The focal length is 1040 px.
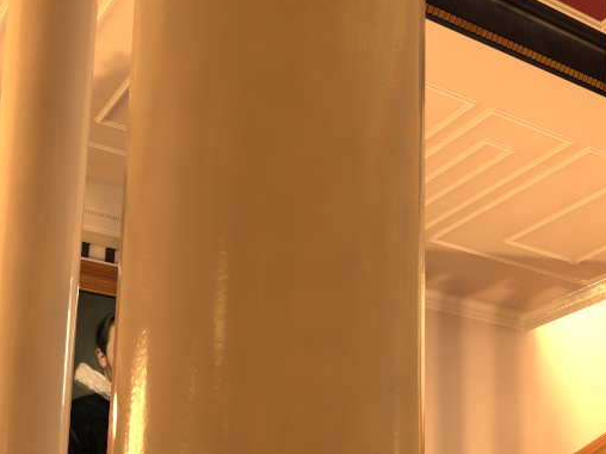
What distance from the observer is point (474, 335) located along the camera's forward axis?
476 inches

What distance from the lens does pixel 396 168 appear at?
1.20 meters

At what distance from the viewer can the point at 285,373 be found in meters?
1.05

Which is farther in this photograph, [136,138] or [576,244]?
[576,244]

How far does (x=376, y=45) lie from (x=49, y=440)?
3249 mm

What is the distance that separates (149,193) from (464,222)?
909 centimetres

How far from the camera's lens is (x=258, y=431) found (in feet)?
3.35

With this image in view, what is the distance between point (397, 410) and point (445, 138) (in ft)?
25.5

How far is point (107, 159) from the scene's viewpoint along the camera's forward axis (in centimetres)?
939

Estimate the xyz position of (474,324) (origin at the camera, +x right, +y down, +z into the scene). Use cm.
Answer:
(199, 110, 1214)

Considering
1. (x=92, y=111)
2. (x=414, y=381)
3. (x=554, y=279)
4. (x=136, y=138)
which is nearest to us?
(x=414, y=381)

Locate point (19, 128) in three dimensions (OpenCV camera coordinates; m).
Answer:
(-1.11, -0.36, 4.60)

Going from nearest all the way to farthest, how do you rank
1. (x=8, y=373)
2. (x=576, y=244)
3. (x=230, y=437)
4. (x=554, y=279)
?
(x=230, y=437) < (x=8, y=373) < (x=576, y=244) < (x=554, y=279)

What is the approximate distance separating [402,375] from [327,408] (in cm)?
11

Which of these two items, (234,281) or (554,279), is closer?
(234,281)

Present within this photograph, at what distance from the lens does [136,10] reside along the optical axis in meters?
1.35

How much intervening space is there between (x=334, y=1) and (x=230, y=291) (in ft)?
1.16

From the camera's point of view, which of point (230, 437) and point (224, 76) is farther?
point (224, 76)

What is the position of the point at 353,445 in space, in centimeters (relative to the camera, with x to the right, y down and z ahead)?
(5, 22, 104)

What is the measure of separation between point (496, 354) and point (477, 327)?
407 mm

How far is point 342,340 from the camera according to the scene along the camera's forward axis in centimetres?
108

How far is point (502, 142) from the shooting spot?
8737mm

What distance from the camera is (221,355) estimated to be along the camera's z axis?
1.06m
